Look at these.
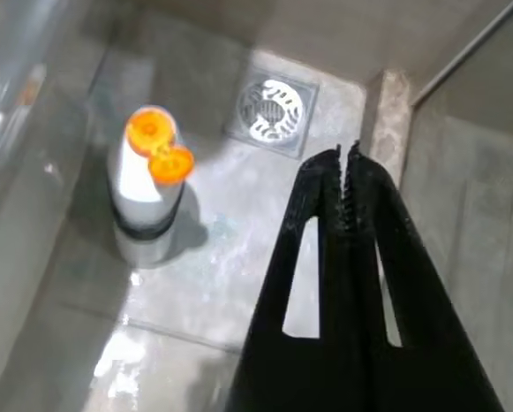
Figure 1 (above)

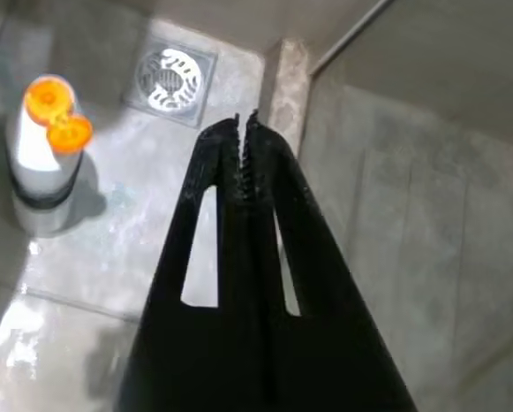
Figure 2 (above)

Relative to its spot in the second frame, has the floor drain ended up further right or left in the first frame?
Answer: right
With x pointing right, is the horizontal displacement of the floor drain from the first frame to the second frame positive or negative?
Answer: negative
